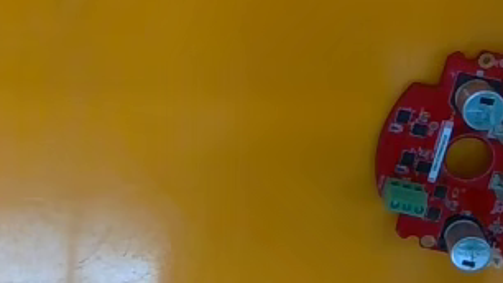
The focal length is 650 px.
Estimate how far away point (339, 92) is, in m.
0.266
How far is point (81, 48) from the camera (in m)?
0.257
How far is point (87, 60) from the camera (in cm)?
25.9
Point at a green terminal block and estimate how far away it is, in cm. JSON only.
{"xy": [396, 194], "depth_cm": 26.4}
